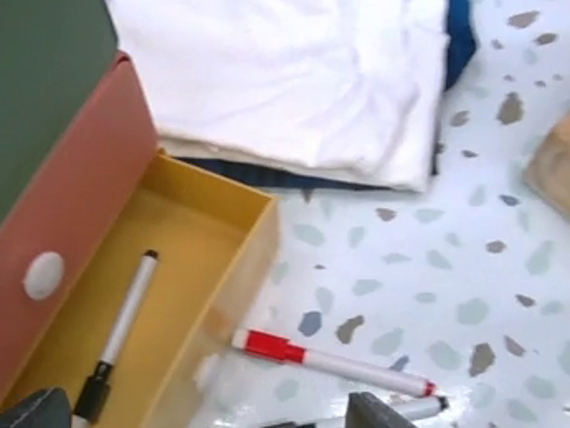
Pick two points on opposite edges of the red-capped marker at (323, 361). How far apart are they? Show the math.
Real size ≈ 11.2 cm
Endpoints: (235, 337), (434, 393)
Size in pixels = √((434 - 235)² + (393 - 337)²) = 207 px
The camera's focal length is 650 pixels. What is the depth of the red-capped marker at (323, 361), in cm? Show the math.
Distance from the camera = focal length × real size / size in pixels = 650 × 11.2 / 207 = 35.2 cm
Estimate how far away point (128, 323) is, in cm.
36.9
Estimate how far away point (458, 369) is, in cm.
35.4
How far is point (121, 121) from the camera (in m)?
0.282
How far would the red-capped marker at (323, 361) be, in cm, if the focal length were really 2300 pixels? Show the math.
Distance from the camera = focal length × real size / size in pixels = 2300 × 11.2 / 207 = 124.4 cm
